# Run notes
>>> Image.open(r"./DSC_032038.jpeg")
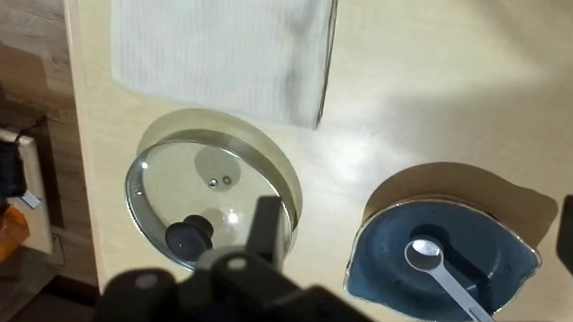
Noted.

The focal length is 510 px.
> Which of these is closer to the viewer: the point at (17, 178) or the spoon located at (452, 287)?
the spoon located at (452, 287)
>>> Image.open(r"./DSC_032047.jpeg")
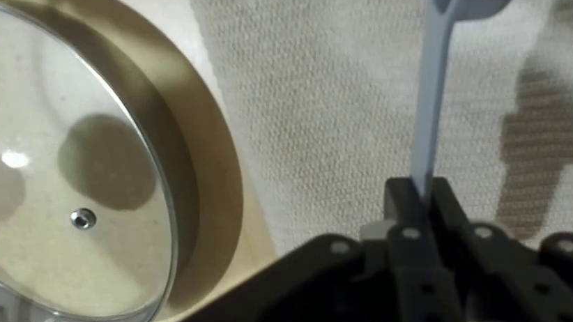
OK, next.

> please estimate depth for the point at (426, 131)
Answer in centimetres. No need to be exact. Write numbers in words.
fifteen centimetres
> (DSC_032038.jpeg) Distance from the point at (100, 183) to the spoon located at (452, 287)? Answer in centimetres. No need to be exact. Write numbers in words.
forty-six centimetres
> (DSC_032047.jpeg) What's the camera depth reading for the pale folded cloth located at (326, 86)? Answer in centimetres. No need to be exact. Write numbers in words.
twenty-two centimetres
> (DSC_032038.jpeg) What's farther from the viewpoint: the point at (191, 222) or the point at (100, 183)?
the point at (100, 183)
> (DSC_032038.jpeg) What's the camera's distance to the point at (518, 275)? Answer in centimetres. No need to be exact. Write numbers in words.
fifty-two centimetres
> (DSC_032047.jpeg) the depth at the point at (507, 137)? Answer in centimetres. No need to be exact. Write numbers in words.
twenty centimetres
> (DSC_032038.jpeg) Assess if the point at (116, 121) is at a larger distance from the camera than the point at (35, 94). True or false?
false
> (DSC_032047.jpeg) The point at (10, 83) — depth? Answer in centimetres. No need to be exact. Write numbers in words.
twenty-eight centimetres
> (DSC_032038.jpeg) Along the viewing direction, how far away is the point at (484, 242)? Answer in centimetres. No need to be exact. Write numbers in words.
fifty-four centimetres
